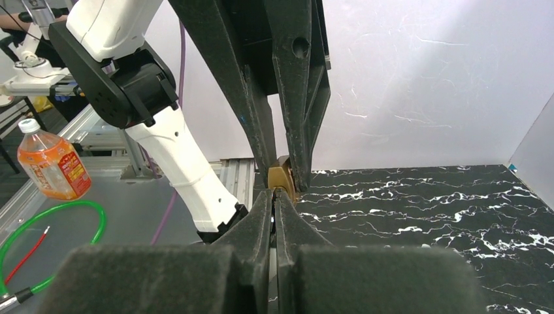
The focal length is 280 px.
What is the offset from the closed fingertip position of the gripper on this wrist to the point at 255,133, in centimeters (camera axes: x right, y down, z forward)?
(-1.0, -3.4, 0.8)

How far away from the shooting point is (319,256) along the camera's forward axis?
0.034 m

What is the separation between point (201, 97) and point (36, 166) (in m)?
0.377

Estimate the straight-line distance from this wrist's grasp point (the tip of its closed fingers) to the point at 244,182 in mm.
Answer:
589

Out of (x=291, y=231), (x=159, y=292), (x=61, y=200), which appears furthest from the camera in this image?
(x=61, y=200)

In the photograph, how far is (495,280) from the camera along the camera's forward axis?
525 mm

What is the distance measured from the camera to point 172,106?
1.252ft

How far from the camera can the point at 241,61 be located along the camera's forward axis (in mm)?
151

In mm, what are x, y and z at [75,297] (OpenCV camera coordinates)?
(-22, 15, 31)

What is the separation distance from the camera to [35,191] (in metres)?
0.699

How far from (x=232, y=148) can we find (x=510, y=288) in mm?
665

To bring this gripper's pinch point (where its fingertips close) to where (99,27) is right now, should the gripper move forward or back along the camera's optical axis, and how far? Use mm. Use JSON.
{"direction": "forward", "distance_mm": 139}

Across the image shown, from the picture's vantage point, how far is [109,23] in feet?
0.927

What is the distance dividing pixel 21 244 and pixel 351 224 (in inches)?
27.40

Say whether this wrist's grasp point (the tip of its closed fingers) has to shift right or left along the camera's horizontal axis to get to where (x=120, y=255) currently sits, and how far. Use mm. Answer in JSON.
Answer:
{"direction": "left", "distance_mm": 17}

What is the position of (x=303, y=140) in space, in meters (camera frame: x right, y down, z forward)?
(0.014, -0.011, 0.155)

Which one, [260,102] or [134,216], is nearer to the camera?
[260,102]

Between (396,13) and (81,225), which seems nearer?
(396,13)

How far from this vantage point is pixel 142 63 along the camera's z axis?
14.03 inches

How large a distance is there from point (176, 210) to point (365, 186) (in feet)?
1.526

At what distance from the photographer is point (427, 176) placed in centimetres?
74.7

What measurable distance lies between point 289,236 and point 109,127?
3.163 feet

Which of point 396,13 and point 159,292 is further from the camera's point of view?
point 396,13

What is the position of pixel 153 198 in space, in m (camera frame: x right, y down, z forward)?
(-0.303, 0.094, 0.687)

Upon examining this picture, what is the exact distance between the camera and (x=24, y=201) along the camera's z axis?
2.211 ft

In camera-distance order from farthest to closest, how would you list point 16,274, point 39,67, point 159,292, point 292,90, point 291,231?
1. point 39,67
2. point 16,274
3. point 292,90
4. point 291,231
5. point 159,292

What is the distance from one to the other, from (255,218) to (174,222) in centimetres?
58.4
